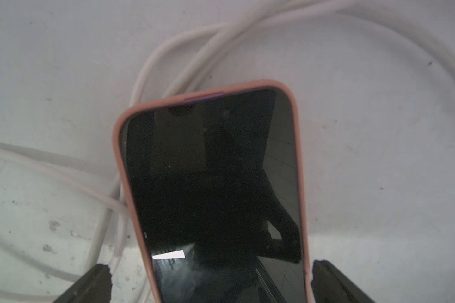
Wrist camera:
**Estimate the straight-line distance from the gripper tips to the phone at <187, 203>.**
About 3.4 centimetres straight-line.

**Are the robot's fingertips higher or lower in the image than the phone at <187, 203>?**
In the image, the robot's fingertips appear lower than the phone at <187, 203>.

